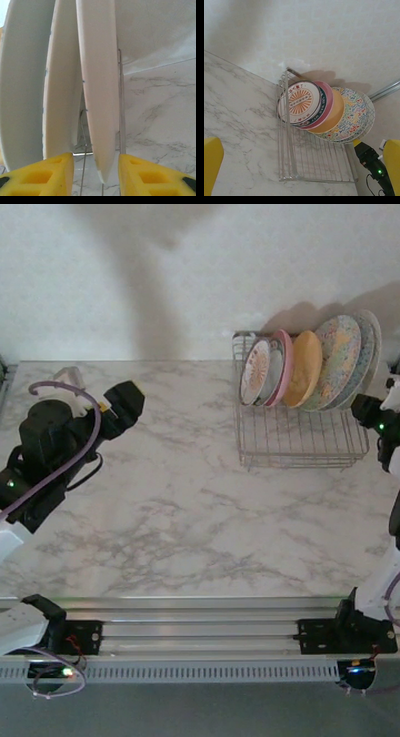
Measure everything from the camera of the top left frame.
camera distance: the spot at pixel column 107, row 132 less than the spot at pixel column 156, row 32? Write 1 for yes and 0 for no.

1

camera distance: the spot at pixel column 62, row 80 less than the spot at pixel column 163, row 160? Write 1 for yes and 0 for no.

1

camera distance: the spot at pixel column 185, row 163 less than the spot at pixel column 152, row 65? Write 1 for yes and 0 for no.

1

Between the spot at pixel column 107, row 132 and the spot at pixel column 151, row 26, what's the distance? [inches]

About 10.5 inches, straight-line.

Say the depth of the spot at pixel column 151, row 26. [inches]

Somewhere near 11.5 inches.

